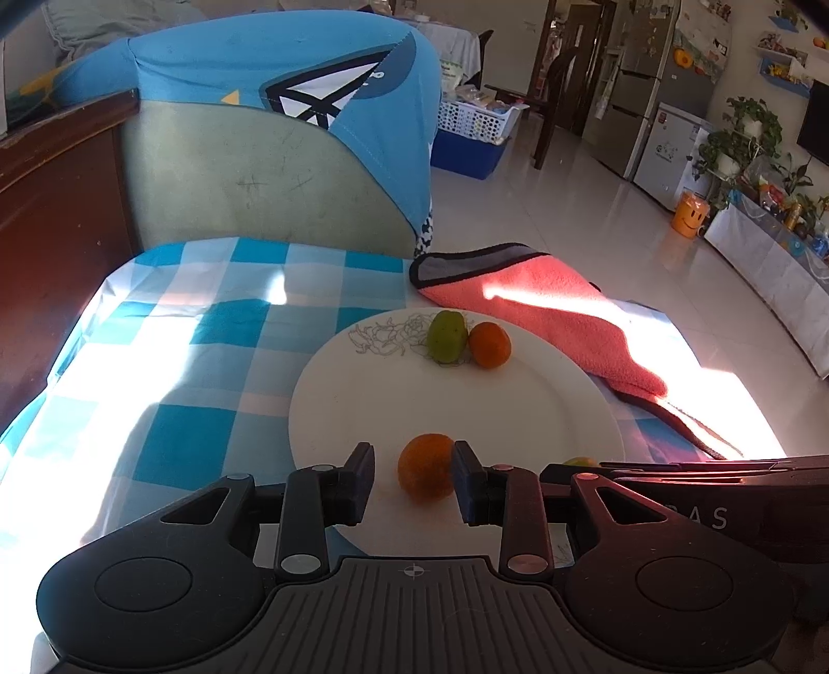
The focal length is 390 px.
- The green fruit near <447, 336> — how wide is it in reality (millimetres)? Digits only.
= 28
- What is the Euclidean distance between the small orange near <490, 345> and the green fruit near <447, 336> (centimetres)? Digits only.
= 2.9
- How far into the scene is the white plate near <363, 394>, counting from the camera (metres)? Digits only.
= 0.232
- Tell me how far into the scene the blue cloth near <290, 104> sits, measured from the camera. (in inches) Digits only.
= 10.4
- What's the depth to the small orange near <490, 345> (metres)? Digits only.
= 0.253
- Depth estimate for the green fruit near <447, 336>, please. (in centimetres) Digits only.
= 25.4
